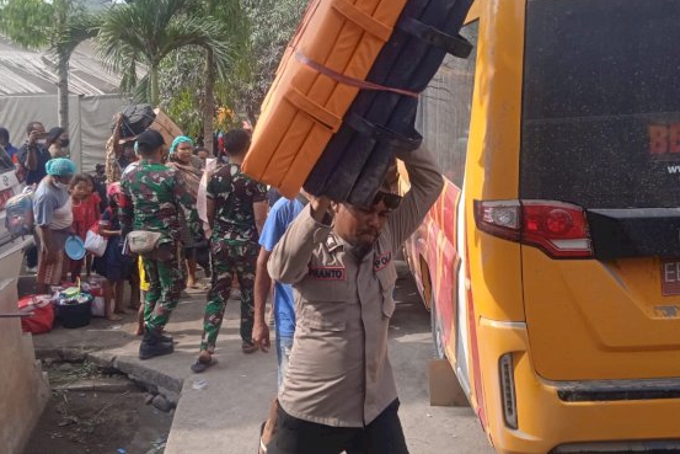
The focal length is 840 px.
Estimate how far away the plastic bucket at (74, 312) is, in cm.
772.7
